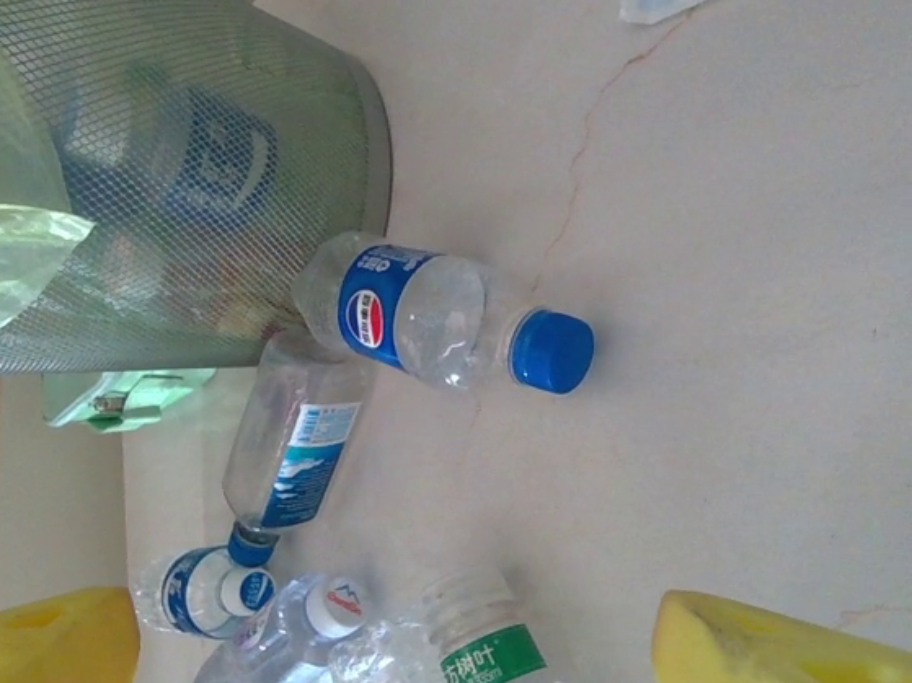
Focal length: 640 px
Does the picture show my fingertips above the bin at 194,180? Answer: no
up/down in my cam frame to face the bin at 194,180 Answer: up
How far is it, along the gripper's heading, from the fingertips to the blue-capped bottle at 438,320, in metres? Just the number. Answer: 0.18
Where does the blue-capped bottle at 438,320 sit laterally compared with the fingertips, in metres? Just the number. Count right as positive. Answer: +0.02
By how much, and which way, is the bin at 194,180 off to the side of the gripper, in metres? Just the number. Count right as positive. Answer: -0.09
